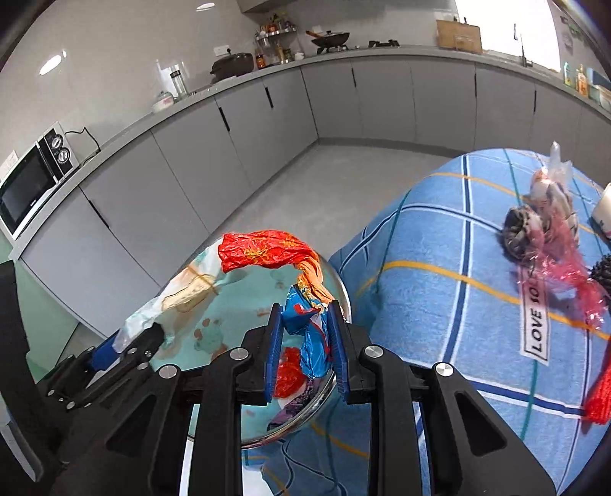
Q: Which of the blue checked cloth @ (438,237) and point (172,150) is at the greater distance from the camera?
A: point (172,150)
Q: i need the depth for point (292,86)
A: 1.392 m
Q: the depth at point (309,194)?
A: 1.410 m
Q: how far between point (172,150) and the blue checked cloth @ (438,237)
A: 1.099 m
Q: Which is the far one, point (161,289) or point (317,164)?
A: point (317,164)
